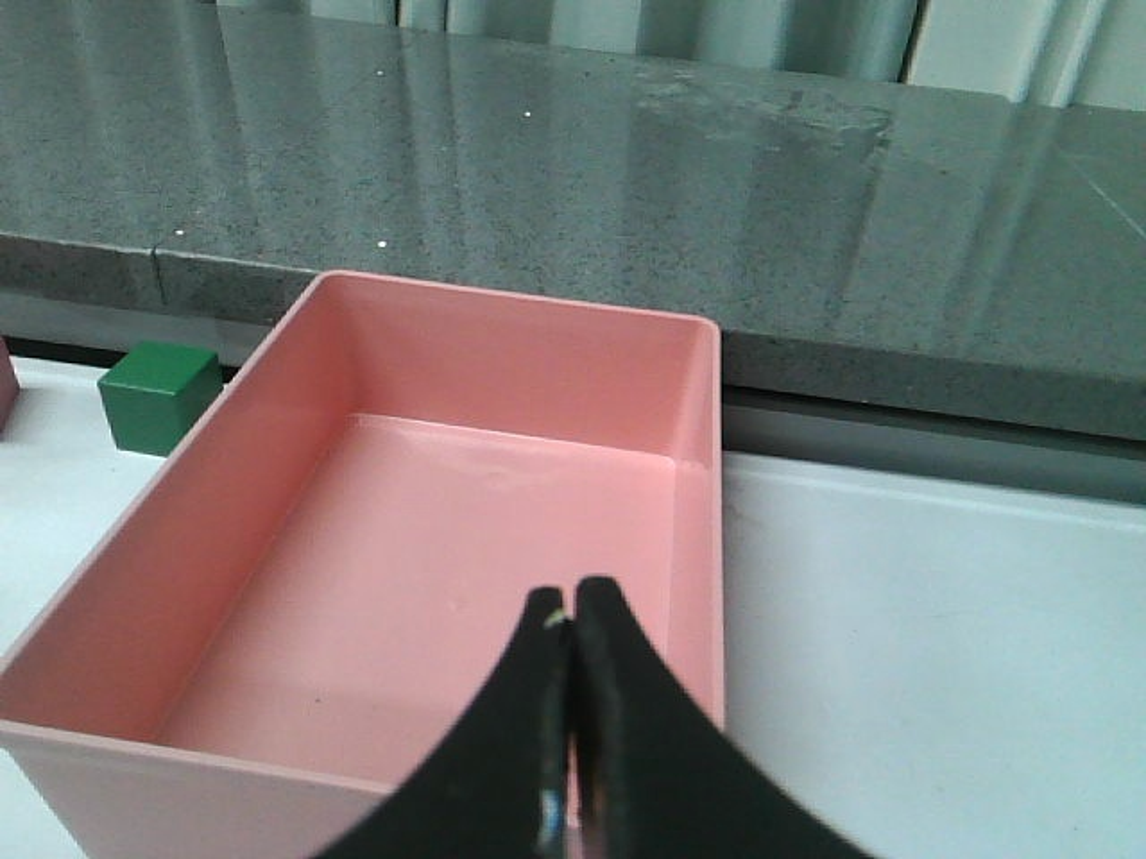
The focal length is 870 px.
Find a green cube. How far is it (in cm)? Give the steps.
Position in the image: (156, 392)
Edges: (113, 437), (200, 349)
Apparent span = sqrt((200 - 113)^2 + (437 - 349)^2) = 124 px
Actual span: about 7.1 cm
Depth = focal length * actual span / apparent span = 870 * 7.1 / 124 = 49.8 cm
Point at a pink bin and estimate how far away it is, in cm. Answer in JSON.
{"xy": [427, 451], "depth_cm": 54.0}
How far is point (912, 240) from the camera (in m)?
0.648
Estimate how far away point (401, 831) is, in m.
0.064
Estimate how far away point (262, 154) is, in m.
0.686
